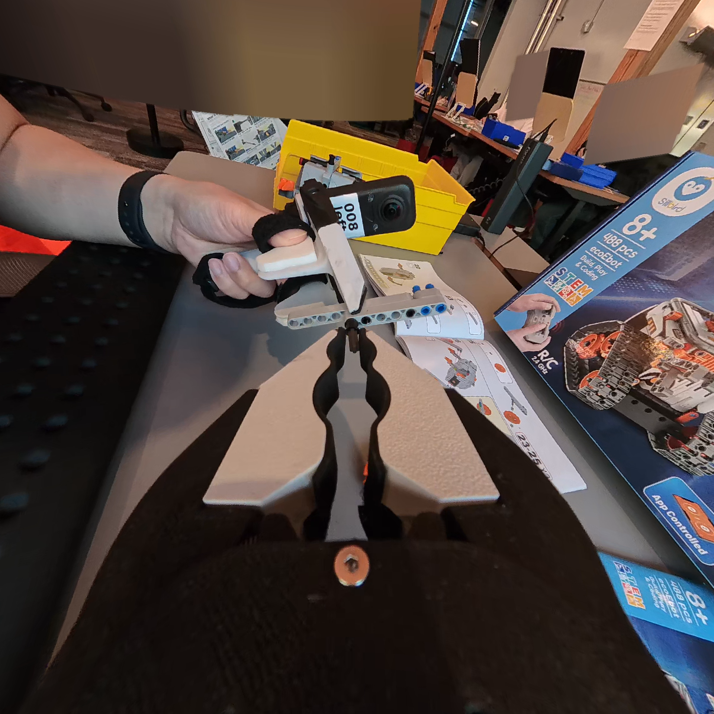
Which one's further back, the grey table located at 216,357 or the beam located at 387,315?
=> I think the grey table.
Which one's further back, the point at 402,148 or the blue kit box located at 638,348?
=> I think the point at 402,148.
Which one's further back, the point at 390,204 or the grey assembly located at 329,174?
=> I think the grey assembly located at 329,174.
Which one's further back, the point at 343,405 or the open instruction booklet located at 456,348?
=> I think the open instruction booklet located at 456,348.
Which one's further back, the point at 352,533 or the point at 664,55?
=> I think the point at 664,55.
Which one's further back, the point at 669,423 or the point at 68,621?
=> I think the point at 669,423.
Could you tell me how far apart the point at 669,423 and the grey assembly located at 329,174 really are in centimetres? Roughly is fine.
=> Straight line: 38 cm.
